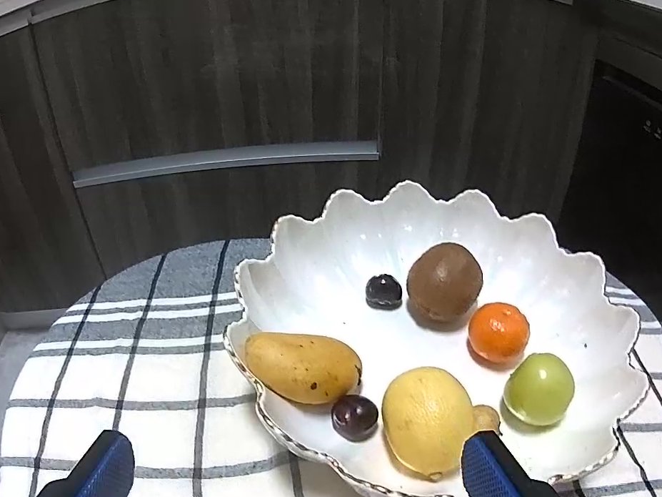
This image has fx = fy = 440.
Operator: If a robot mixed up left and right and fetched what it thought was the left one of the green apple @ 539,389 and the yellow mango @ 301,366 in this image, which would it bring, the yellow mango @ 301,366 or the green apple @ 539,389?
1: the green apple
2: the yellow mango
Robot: 1: the green apple
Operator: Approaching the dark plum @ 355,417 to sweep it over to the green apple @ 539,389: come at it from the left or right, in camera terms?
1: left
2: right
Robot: 1: left
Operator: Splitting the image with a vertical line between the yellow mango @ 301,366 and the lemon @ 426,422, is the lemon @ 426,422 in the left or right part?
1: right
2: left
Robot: 1: right
